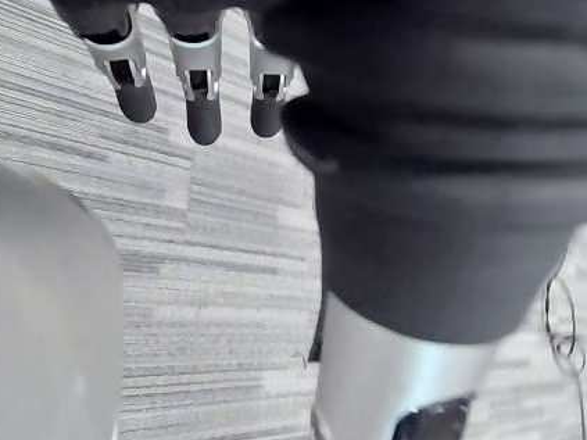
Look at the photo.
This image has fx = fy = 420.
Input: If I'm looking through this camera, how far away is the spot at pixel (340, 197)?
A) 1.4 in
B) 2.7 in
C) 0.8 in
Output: B) 2.7 in
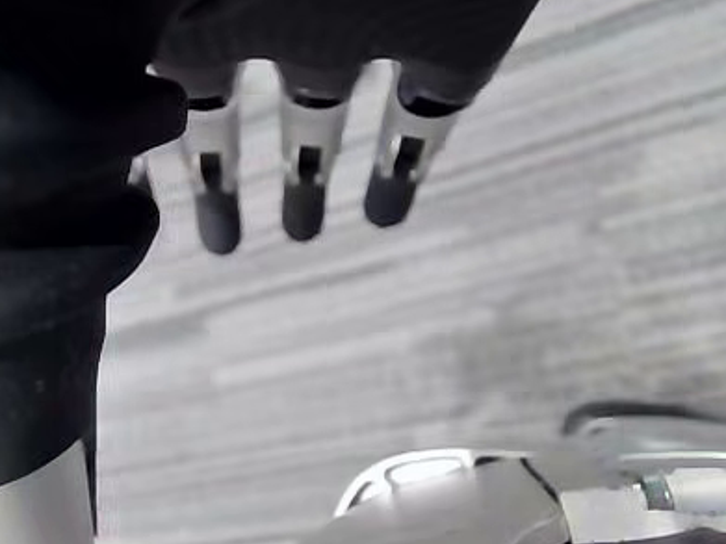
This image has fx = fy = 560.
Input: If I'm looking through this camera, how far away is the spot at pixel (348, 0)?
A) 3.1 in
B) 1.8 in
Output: A) 3.1 in
